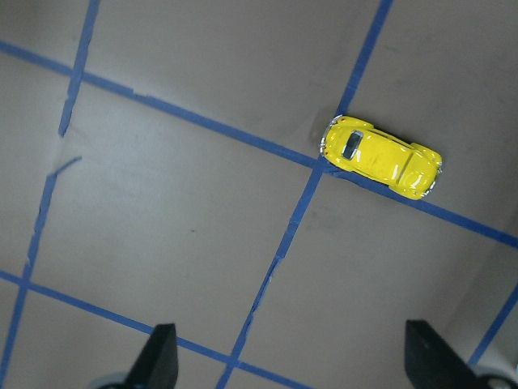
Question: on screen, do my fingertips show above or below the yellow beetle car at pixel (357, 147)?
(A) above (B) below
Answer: B

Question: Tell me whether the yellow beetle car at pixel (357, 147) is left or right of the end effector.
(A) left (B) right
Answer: B

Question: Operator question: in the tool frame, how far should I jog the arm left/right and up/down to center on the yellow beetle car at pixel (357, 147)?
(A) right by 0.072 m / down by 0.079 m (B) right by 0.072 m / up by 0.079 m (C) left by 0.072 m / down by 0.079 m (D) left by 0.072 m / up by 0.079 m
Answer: B

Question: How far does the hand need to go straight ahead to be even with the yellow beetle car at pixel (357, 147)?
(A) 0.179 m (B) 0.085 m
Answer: A

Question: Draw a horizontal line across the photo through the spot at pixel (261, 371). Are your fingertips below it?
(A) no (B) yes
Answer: A

